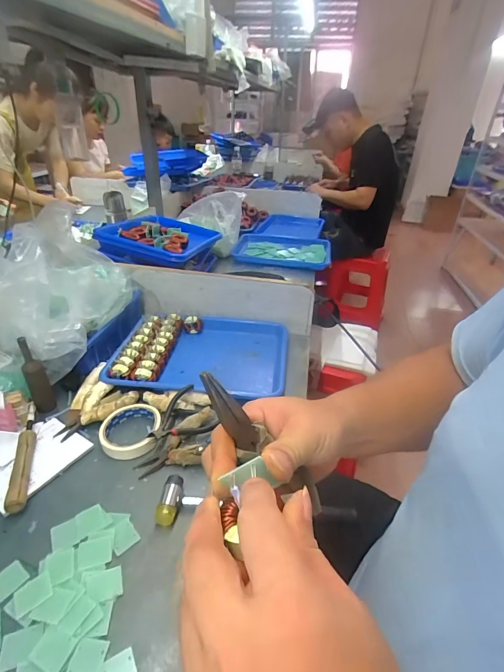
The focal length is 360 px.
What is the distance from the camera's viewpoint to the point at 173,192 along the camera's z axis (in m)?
1.51

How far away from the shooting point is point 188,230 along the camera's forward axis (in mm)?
1100

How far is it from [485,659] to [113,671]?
31.3 cm

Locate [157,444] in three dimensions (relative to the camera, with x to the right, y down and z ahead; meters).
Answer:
(-0.139, 0.160, 0.526)

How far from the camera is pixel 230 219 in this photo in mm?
1271

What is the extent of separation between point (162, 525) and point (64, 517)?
0.13 meters

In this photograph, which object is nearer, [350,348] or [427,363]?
[427,363]

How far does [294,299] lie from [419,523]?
0.54 meters

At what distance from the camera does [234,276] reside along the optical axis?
790 mm

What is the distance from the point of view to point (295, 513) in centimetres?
20.0

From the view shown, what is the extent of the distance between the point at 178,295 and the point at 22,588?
0.59 m

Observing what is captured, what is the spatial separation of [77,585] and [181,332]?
20.03 inches

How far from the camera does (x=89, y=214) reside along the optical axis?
1.56 meters

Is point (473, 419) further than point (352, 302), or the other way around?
point (352, 302)

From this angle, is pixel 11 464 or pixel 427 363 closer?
pixel 427 363

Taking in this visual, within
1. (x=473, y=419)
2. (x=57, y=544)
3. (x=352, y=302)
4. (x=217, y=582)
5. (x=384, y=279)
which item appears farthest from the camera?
(x=352, y=302)

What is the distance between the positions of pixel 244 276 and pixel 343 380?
54.8cm

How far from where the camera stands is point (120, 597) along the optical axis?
37.3cm

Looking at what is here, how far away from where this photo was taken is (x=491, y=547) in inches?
8.49

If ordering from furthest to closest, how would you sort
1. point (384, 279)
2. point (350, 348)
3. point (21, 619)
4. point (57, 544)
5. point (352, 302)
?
point (352, 302), point (384, 279), point (350, 348), point (57, 544), point (21, 619)

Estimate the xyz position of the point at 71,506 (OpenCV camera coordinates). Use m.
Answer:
(-0.234, 0.221, 0.461)

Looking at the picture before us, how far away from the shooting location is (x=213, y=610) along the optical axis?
0.15 m

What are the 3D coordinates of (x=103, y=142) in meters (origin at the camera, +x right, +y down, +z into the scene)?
(-0.840, -1.094, 2.014)
